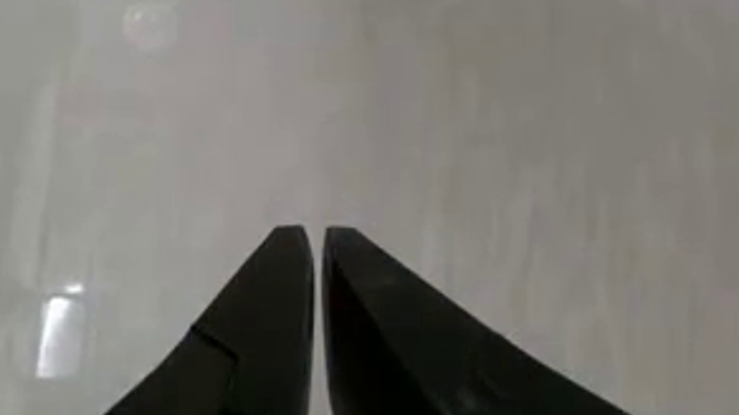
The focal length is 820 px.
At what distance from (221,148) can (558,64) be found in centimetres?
14.6

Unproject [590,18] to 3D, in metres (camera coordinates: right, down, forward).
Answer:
(0.093, -0.081, 0.361)

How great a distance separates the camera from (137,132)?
1.000 feet

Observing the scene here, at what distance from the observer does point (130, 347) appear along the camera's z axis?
290 mm

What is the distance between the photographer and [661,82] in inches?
14.28

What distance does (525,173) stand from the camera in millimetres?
340

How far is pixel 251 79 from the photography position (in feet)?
1.049

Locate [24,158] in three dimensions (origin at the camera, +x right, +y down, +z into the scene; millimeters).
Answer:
(-129, -18, 292)

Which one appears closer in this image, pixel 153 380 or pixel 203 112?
pixel 153 380

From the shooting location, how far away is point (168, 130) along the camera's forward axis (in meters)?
0.308

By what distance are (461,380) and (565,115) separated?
0.963 feet

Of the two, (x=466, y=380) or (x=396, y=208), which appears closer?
(x=466, y=380)

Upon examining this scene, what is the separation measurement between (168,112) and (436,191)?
109 mm

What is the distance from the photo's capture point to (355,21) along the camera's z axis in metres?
0.335

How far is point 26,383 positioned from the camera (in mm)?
279

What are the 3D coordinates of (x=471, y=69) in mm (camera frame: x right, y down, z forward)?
(41, -57, 343)

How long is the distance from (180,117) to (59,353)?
97 millimetres

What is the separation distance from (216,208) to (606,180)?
158 millimetres

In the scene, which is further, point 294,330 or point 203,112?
point 203,112

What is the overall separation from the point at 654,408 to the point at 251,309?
0.941 ft

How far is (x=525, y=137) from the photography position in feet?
1.124
